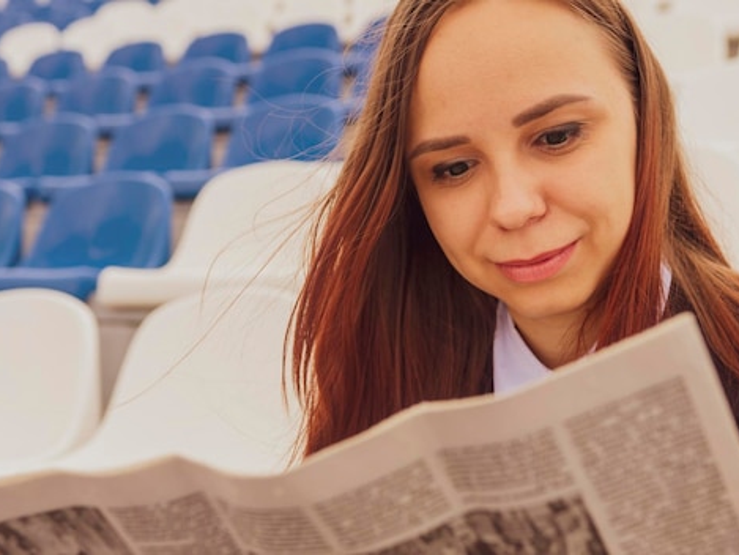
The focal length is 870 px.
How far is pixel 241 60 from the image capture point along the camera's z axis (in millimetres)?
2845

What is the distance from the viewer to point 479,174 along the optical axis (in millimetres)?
437

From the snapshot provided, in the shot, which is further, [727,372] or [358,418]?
[358,418]

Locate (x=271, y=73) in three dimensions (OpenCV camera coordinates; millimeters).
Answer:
(-265, -555, 2381)

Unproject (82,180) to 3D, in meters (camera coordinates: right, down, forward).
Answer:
(-0.61, -0.21, 1.89)

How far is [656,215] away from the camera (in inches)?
17.7

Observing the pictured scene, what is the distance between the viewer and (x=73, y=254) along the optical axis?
1689 mm

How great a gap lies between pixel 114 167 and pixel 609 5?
182 cm

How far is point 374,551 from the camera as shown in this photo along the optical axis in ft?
1.05

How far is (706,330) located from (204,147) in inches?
68.4

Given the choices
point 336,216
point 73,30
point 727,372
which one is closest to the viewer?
point 727,372

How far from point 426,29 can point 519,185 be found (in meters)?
0.11

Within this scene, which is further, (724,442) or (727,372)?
(727,372)

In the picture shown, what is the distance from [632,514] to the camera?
0.97ft

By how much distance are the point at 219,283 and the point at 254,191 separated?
0.28 metres

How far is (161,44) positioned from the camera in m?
3.14

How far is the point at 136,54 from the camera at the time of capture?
3.05m

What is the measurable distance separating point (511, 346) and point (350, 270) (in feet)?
0.37

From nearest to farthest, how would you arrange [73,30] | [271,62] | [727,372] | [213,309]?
[727,372], [213,309], [271,62], [73,30]

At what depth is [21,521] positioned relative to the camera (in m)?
0.35

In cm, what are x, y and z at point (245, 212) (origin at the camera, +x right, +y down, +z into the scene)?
(-18, -10, 130)

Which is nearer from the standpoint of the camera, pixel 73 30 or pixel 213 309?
pixel 213 309

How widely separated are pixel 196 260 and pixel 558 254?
0.98 m
